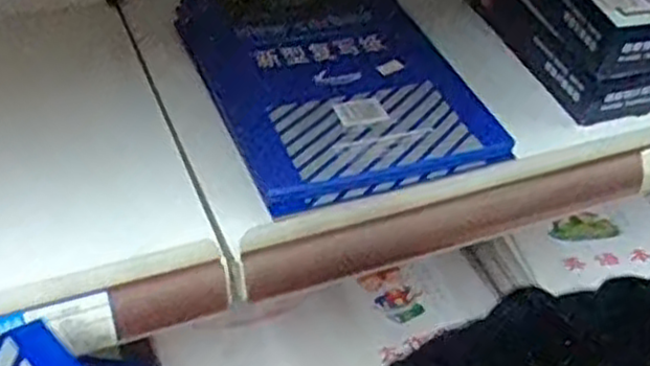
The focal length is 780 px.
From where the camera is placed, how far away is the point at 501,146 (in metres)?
0.565

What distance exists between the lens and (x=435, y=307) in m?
0.855

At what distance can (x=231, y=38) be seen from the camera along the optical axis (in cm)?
65.2

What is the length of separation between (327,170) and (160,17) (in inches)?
9.78

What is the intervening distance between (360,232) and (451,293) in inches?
14.04

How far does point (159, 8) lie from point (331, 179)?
26.7cm

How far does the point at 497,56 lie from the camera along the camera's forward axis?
2.256 feet

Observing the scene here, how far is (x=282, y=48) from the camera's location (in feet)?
2.110

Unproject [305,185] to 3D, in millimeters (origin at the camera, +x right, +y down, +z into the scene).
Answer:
(-13, 2, 522)

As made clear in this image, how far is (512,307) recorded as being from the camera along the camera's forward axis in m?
0.336

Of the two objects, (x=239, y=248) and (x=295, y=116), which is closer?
(x=239, y=248)

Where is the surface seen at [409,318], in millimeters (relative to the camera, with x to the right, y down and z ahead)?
(91, 146, 844)

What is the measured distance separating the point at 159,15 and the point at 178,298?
0.299 meters

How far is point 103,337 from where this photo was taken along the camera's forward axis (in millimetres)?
470

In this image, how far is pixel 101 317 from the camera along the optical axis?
46.5cm

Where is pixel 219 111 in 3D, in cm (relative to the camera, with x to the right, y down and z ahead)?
(-8.1, -5.5, 59.7)

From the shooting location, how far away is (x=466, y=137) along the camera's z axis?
22.17 inches

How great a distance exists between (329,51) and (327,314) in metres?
0.259

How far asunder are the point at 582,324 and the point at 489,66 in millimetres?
397

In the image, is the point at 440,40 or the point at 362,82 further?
the point at 440,40

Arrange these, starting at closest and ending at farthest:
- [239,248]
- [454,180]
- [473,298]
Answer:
1. [239,248]
2. [454,180]
3. [473,298]

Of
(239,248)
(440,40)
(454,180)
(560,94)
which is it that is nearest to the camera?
(239,248)

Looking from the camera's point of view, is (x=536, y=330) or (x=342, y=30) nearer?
(x=536, y=330)
